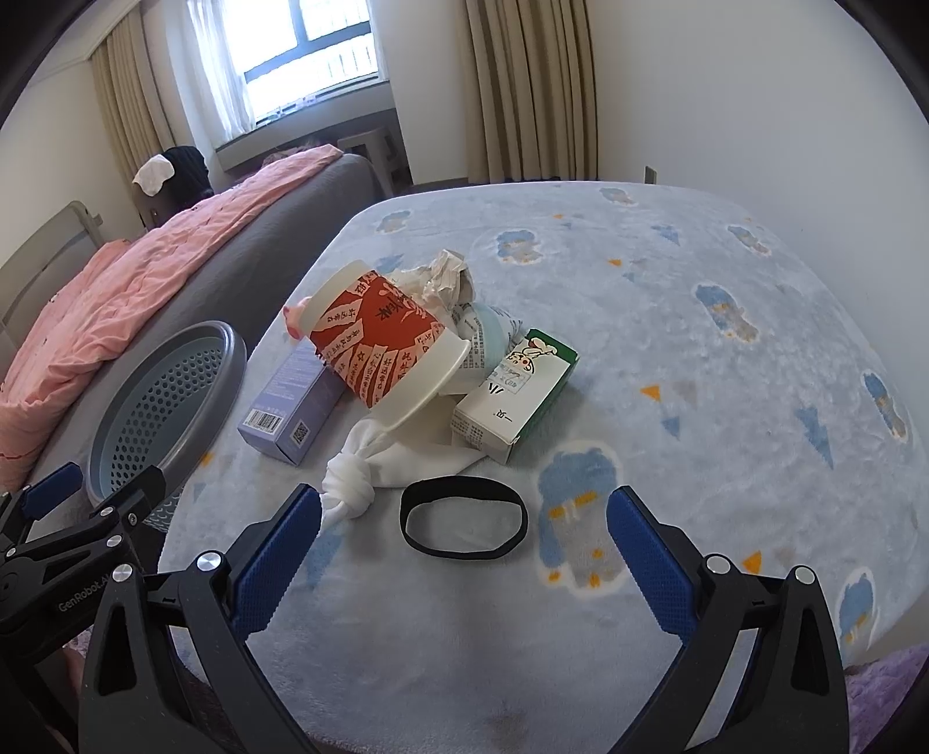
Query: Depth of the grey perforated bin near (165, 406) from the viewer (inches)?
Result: 14.6 in
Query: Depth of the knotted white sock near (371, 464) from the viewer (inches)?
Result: 7.6 in
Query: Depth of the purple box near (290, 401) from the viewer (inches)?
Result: 8.5 in
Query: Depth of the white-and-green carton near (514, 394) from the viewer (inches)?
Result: 7.7 in
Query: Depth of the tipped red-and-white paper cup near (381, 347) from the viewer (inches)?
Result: 6.7 in
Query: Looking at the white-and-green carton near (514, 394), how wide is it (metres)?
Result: 0.037 m
